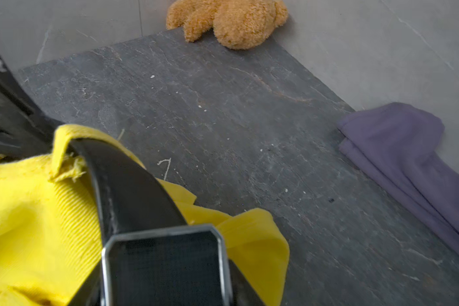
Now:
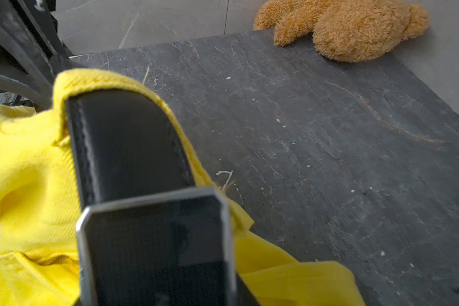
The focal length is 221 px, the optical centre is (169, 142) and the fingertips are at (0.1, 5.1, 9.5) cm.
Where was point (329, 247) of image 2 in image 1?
[252, 197]
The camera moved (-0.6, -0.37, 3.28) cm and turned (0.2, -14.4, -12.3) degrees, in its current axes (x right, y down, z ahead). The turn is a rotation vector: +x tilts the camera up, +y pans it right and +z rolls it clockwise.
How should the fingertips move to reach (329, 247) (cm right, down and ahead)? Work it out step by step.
In image 1: (252, 197)
Lens distortion: small
Corrected for the turn = (252, 197) rotated by (-0.2, 14.4, 12.3) degrees = (307, 230)
Parallax in x = 307 - 329 = -22 px
Pixels from centre = 307 - 169 = 138 px
Depth = (focal length * move right - pixels from centre * move ahead) / parallax = (221 * (-0.6) - 138 * 3.28) / (-22) = (-132.6 - 452.64) / (-22) = -585.24 / (-22) = 26.6 cm
Right of the camera ~ 19.3 cm
Down from the camera ~ 11.9 cm
From the fingertips = (right, down, depth) - fingertips = (19.3, 11.9, 26.6) - (0.1, 5.1, 9.5) = (19.2, 6.8, 17.1) cm
Between the fingers? no
